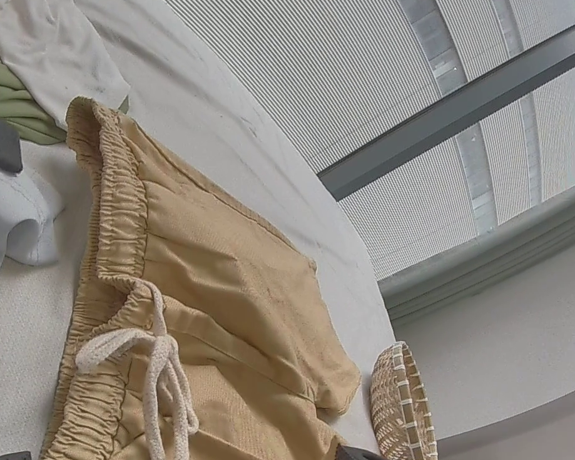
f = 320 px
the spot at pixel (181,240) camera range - 0.19 m
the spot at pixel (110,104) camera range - 0.26 m
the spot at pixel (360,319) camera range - 0.77 m
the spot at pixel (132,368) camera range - 0.14 m
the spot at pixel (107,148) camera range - 0.17 m
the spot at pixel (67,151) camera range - 0.21 m
